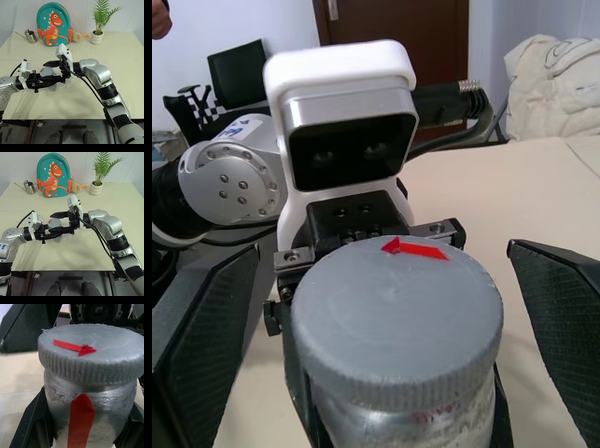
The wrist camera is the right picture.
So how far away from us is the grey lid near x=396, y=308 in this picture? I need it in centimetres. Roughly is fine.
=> 8
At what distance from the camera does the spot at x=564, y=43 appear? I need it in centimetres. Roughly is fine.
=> 113
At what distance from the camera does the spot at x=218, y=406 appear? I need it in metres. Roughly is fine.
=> 0.07
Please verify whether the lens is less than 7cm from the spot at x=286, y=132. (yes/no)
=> no
